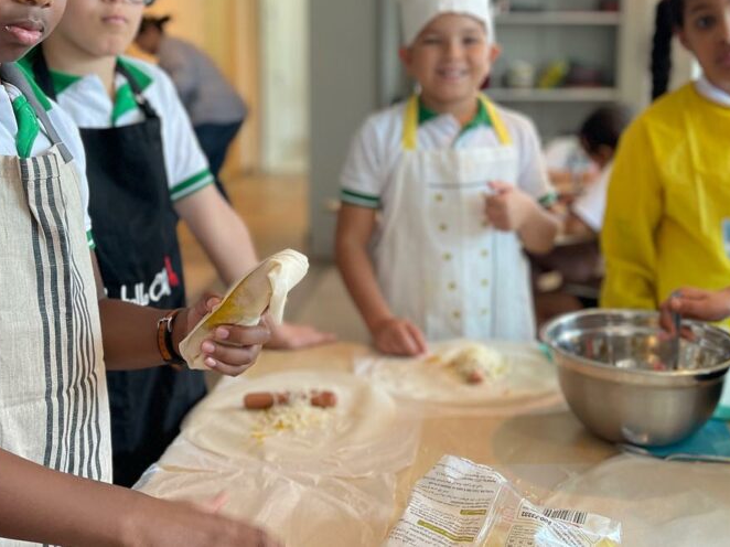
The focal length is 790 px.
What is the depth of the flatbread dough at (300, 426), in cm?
112.7
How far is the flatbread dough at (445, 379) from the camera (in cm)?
132.2
